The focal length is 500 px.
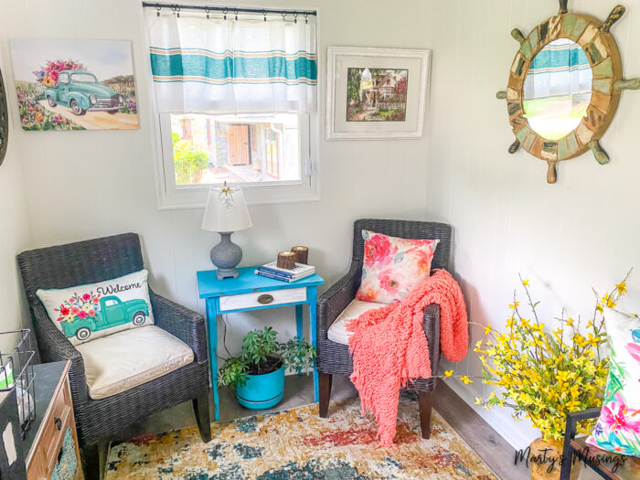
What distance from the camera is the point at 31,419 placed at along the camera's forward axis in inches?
53.7

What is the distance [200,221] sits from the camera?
9.02 feet

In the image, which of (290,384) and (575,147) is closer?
(575,147)

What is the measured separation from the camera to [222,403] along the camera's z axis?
8.88ft

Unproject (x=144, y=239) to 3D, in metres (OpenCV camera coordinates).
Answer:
(-0.94, 0.00, 2.68)

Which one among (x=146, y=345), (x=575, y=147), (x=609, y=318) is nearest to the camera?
(x=609, y=318)

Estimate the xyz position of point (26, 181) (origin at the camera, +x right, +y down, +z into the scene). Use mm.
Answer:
(-1418, -282, 2424)

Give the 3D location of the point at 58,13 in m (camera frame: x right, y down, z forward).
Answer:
(-1.22, -1.05, 2.34)

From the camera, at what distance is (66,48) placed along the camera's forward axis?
7.76 ft

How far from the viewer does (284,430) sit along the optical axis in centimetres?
245

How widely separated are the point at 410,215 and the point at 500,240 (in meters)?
0.78

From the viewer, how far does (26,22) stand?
7.54 feet

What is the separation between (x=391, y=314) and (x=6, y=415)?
164cm

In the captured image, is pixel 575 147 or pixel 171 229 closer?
pixel 575 147

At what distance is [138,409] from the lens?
210 centimetres

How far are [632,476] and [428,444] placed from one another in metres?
1.02

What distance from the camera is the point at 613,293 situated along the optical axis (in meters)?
1.79

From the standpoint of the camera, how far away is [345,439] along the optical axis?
2381 mm

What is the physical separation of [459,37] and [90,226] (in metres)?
2.14

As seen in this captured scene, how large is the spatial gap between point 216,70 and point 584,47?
1.70 metres

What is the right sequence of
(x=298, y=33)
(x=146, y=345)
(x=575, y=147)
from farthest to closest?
(x=298, y=33) → (x=146, y=345) → (x=575, y=147)

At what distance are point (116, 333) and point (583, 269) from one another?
206cm
